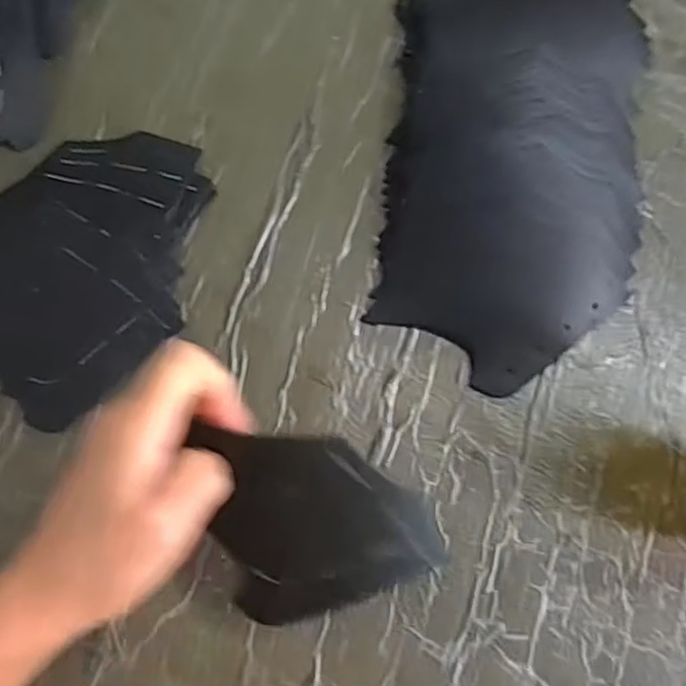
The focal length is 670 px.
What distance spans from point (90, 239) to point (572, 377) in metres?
0.288

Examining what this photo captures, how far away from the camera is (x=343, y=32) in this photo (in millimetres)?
447

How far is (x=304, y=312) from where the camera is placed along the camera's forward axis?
1.299 ft

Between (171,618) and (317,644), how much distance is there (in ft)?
0.257

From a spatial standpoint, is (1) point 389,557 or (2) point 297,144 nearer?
(1) point 389,557

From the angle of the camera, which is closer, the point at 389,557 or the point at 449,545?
the point at 389,557

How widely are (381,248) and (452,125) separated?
0.084 metres

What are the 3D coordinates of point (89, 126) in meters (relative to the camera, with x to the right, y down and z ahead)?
(-0.164, -0.140, 0.420)

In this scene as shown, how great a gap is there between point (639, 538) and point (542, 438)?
71 millimetres

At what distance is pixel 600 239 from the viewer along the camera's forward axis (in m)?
0.404

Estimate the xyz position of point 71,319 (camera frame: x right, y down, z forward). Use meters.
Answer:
(-0.152, -0.013, 0.363)

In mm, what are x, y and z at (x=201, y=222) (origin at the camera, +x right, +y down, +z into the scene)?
(-88, -75, 407)

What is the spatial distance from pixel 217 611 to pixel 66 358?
161 millimetres

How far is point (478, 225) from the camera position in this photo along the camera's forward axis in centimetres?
39.6

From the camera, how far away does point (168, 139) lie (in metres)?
0.418

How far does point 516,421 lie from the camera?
386 mm

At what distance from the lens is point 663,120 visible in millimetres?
435

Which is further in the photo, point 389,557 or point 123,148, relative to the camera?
point 123,148

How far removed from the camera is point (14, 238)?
1.217ft

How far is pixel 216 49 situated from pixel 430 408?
27.7 centimetres

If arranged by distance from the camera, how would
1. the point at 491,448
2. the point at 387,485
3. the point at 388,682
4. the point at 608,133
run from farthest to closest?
the point at 608,133 > the point at 491,448 > the point at 388,682 > the point at 387,485

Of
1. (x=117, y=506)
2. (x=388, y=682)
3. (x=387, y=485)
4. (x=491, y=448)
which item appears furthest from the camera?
(x=491, y=448)

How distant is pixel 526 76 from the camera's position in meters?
0.420
